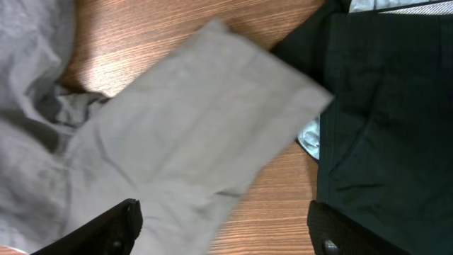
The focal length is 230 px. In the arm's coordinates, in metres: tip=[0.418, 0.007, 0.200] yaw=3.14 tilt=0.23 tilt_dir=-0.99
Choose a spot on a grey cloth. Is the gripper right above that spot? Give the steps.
Grey cloth: pixel (172, 148)
Where the gripper would land: (245, 118)
Gap right in the image ~ -0.097 m
Gap up in the image ~ -0.045 m
Image right, in the arm's axes = (cos(yaw), sin(yaw)) = (cos(3.14), sin(3.14)) = (-1.000, 0.002)
Image up, in the arm's axes = (-sin(yaw), cos(yaw)) = (-0.002, -1.000)
Move = gap right * image right + gap up * image up = -0.097 * (-1.000, 0.002) + (-0.045) * (-0.002, -1.000) = (0.097, 0.045) m
New position = tip + move = (0.418, 0.007) + (0.097, 0.045) = (0.515, 0.052) m
Length of the move = sqrt(0.097**2 + 0.045**2) = 0.107 m
Lined up (within 0.02 m)? 0.107 >= 0.02, so no
